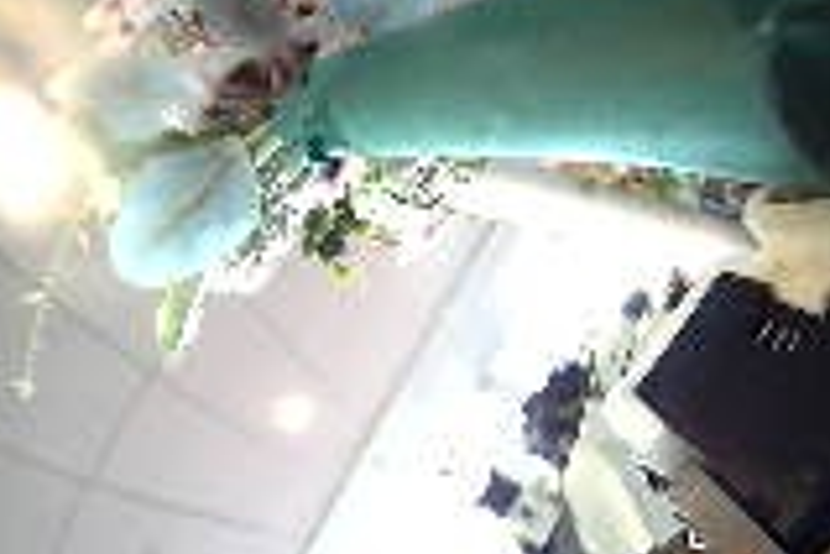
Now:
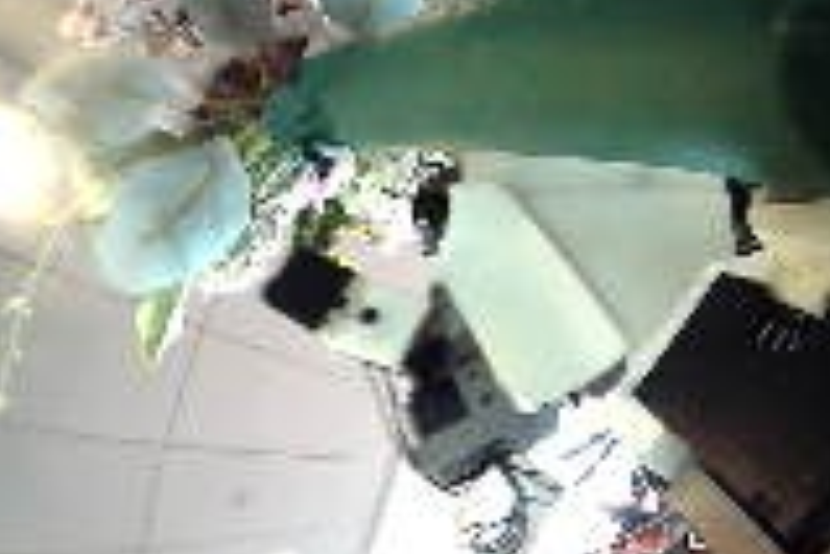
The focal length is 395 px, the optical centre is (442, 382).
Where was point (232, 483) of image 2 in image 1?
[147, 534]
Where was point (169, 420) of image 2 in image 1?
[100, 460]
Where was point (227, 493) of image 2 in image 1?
[140, 544]
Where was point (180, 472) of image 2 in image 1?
[97, 514]
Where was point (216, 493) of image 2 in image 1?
[129, 542]
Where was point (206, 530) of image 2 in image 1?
out of view
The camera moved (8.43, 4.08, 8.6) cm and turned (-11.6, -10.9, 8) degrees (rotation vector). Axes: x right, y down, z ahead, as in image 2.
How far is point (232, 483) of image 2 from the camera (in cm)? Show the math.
Match in image 1: (147, 534)
Lens distortion: too large to triangulate
Depth ≈ 217.2 cm
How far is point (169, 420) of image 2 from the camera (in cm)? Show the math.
Match in image 1: (100, 460)
Lens distortion: too large to triangulate
Depth ≈ 173.4 cm
